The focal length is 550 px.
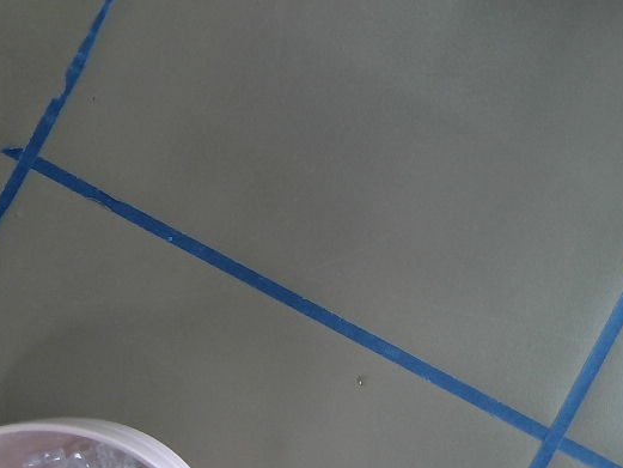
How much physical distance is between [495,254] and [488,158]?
0.064 m

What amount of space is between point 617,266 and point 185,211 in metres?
0.290

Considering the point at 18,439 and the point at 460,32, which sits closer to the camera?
the point at 18,439

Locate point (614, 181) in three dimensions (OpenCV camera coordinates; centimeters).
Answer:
(20.1, -3.5, 36.6)

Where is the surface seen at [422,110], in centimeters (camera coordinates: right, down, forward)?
(7.5, -8.3, 37.2)

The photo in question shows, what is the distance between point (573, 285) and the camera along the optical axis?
36.4 centimetres

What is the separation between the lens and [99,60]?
1.254ft

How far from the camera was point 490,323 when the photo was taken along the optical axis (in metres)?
0.365

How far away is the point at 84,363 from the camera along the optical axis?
1.228 feet

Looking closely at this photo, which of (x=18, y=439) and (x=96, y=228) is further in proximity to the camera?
(x=96, y=228)

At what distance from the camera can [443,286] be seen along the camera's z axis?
36.7 cm

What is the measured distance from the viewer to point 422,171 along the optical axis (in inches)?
14.60

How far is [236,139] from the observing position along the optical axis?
0.376m

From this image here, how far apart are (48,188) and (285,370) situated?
203 millimetres

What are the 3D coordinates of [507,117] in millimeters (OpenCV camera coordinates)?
(131, -78, 370)

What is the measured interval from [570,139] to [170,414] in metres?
0.325

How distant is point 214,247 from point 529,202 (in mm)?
212

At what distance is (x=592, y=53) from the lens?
0.370m

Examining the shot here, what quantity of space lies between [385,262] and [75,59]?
0.829 ft

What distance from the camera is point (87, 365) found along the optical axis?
0.374 metres
